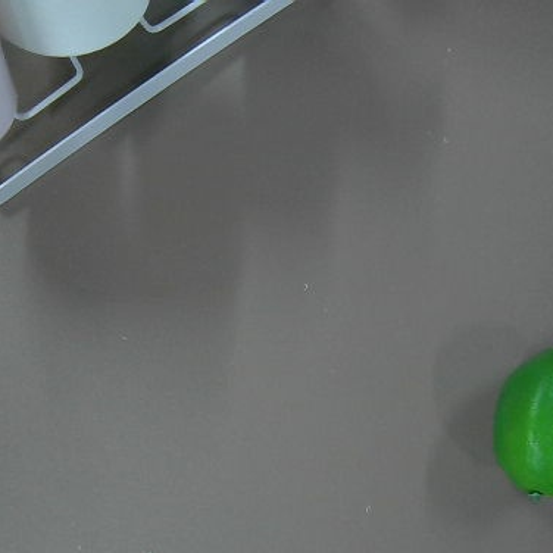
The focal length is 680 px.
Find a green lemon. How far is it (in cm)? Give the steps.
Position in the image: (552, 403)
Endpoints: (550, 350), (550, 494)
Apparent size = 494 - 350 = 144 px
Real size ≈ 7.0 cm
Depth = focal length · real size / apparent size = 680 · 7.0 / 144 = 33.1 cm
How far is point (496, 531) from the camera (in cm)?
35.9
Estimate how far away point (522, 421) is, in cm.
32.7
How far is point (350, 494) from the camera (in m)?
0.363
